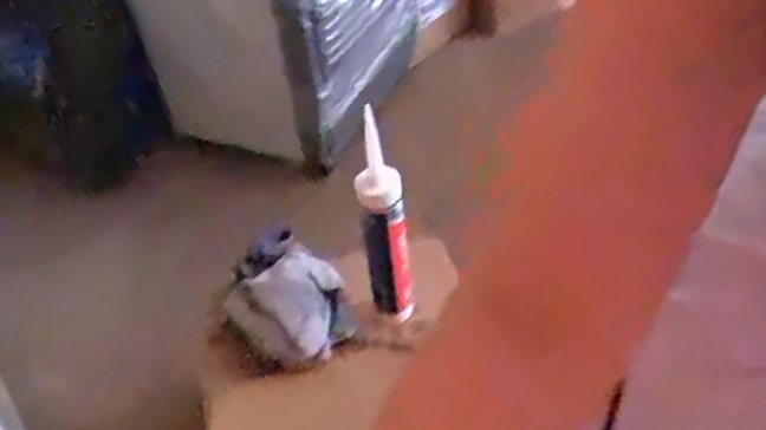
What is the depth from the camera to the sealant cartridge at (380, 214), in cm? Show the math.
Opposite edges: (371, 105), (391, 323)
Actual size across the line of sight ≈ 24.4 cm
Apparent size = √((391 − 371)² + (323 − 105)²) = 219 px
Focal length ≈ 740 px
Depth = focal length × actual size / apparent size = 740 × 24.4 / 219 = 82.4 cm
